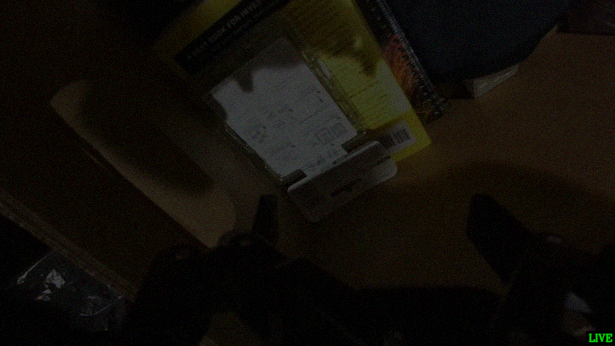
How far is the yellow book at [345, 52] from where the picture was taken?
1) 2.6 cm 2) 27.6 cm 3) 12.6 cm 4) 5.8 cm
2)
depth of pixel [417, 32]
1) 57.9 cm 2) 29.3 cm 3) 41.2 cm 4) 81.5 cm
2)
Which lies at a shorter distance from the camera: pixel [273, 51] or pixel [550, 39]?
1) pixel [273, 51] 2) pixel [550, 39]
1)
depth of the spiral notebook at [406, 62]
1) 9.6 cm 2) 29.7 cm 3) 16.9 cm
2)
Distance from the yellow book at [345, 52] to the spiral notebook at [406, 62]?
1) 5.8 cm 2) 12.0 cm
1)
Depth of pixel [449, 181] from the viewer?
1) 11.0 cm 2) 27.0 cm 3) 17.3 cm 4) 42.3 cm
2)
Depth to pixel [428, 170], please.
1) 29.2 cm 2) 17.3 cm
1)
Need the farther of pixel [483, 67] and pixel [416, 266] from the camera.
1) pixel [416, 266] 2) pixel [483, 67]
2)
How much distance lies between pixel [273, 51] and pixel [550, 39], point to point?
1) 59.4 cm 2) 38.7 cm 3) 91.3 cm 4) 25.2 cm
4)
